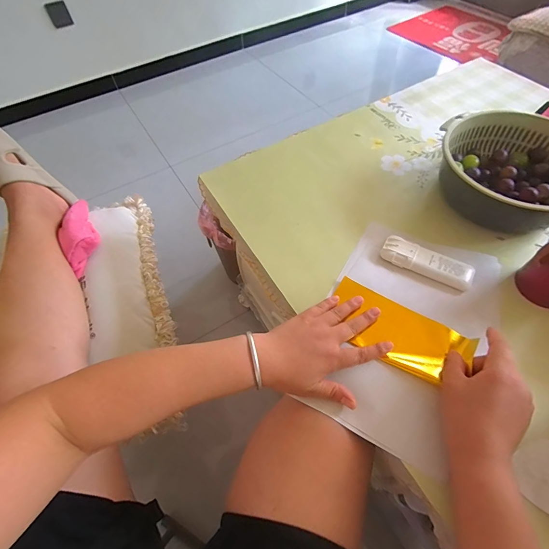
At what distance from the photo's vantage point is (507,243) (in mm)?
486

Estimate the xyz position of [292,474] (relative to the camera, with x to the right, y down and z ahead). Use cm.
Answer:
(1.9, 22.0, 34.8)

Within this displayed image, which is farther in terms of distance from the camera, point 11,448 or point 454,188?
point 454,188

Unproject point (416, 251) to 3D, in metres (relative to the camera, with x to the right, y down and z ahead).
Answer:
(0.207, -0.033, 0.463)

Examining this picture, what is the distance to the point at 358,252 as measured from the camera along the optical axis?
0.48 m

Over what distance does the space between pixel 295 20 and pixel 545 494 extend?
2.80 metres

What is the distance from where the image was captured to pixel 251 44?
2.11 m

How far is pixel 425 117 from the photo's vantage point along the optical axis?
671 mm

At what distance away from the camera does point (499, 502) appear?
0.27m

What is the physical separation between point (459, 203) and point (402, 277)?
0.623ft

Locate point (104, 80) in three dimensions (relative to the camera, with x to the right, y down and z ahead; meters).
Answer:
(-0.932, -1.064, 1.742)

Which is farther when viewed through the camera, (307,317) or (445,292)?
(445,292)

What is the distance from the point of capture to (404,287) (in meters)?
0.45

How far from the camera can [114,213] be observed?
756 millimetres

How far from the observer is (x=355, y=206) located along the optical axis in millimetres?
545

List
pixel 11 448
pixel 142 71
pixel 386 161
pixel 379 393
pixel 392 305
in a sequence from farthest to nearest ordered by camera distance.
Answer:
1. pixel 142 71
2. pixel 386 161
3. pixel 392 305
4. pixel 379 393
5. pixel 11 448

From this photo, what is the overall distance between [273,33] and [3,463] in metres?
2.62

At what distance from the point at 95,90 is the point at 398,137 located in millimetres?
1790

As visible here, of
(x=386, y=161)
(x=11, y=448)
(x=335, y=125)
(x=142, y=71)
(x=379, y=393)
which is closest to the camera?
(x=11, y=448)

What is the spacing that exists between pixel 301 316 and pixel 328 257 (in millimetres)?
138

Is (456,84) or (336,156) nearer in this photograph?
(336,156)

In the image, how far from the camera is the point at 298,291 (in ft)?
1.55

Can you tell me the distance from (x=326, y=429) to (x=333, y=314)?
0.440 ft
